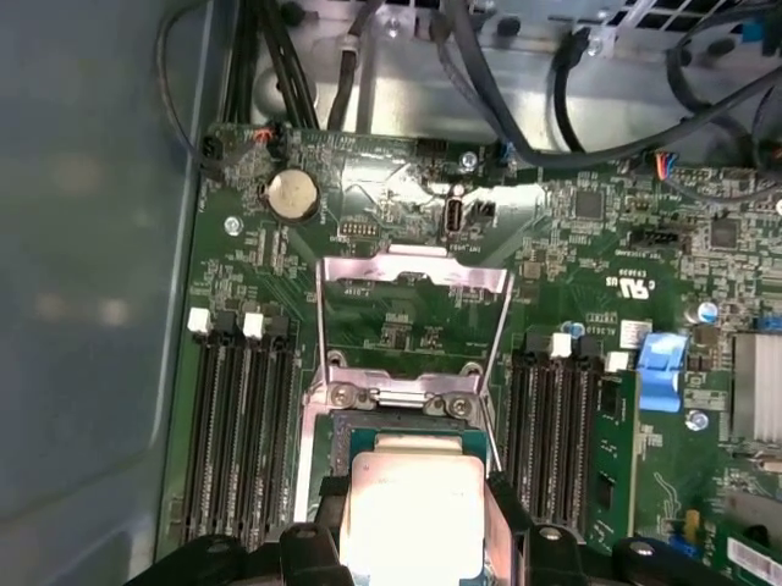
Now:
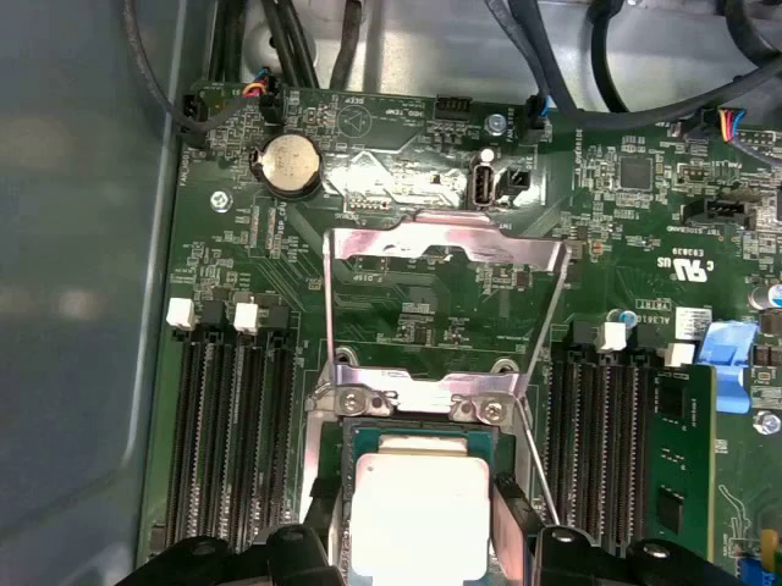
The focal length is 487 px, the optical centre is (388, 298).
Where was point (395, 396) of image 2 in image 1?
[377, 392]
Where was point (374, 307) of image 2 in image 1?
[362, 316]
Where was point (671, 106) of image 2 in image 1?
[618, 148]
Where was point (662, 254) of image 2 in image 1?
[610, 274]
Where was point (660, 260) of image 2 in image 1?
[608, 280]
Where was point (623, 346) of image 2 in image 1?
[569, 353]
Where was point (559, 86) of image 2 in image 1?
[516, 134]
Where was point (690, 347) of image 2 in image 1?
[625, 355]
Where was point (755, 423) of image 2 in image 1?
[687, 420]
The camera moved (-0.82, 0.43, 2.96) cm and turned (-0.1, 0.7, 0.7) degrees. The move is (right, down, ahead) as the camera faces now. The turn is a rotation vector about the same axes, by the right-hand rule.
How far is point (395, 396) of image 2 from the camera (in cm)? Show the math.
In image 1: (377, 392)
Lens distortion: small
Without the rotation = (377, 392) rotated by (0.1, -0.7, -0.7) degrees = (372, 391)
Parallax in x = 372 - 395 = -23 px
Pixels from centre = 372 - 388 = -16 px
Depth = (focal length * move right - pixels from centre * move ahead) / parallax = (487 * (-0.82) - (-16) * 2.96) / (-23) = (-399.34 - (-47.36)) / (-23) = -351.98 / (-23) = 15.3 cm
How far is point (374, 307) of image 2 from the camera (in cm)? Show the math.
In image 1: (362, 316)
Lens distortion: small
Without the rotation = (362, 316) rotated by (0.1, -0.7, -0.7) degrees = (356, 316)
Parallax in x = 356 - 374 = -18 px
Pixels from centre = 356 - 388 = -32 px
Depth = (focal length * move right - pixels from centre * move ahead) / parallax = (487 * (-0.82) - (-32) * 2.96) / (-18) = (-399.34 - (-94.72)) / (-18) = -304.62 / (-18) = 16.9 cm
